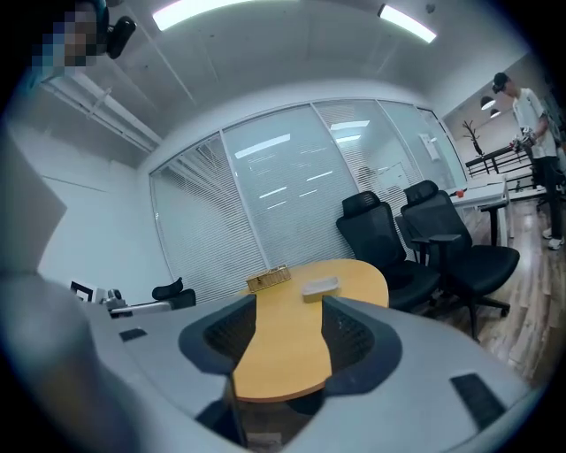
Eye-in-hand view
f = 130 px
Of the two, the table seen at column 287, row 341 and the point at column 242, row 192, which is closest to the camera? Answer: The table seen at column 287, row 341 is closest.
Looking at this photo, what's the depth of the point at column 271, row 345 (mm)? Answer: Its depth is about 340 mm.
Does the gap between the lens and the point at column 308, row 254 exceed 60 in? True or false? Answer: False
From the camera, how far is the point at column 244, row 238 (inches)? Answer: Depth: 48.1 in.
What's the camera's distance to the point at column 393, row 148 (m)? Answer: The depth is 1.282 m.
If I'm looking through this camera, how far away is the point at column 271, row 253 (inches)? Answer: I'd say 48.2 in.
